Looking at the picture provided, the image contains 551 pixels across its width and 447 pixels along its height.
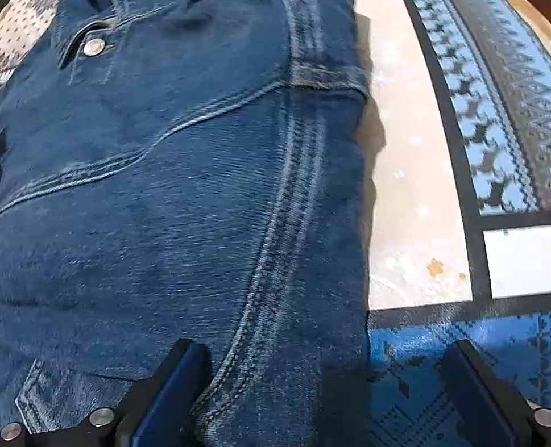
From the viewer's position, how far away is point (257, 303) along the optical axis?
108mm

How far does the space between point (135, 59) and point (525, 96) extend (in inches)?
9.94

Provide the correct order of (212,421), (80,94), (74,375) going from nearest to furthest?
(212,421), (74,375), (80,94)

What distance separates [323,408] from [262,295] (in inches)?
1.62

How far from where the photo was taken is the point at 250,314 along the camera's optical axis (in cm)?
10.7

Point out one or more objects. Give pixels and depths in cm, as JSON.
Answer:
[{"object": "denim jacket", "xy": [162, 175], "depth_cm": 13.9}, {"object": "bed", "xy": [531, 153], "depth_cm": 12.8}]

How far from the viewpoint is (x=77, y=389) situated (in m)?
0.11

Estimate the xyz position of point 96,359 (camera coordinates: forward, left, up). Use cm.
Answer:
(11.7, 7.2, -5.1)

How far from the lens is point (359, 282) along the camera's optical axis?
0.394 feet

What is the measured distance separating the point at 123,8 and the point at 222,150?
0.753 feet

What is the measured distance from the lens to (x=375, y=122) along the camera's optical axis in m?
0.16

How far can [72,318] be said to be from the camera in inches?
4.91

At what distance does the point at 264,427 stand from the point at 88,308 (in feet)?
0.27

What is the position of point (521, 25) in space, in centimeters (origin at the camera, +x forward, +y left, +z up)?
(17.3, -16.5, 14.8)

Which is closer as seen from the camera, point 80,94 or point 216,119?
point 216,119

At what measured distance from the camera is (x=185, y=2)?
22.2cm

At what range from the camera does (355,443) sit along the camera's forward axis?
0.10 metres

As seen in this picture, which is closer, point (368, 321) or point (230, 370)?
point (230, 370)
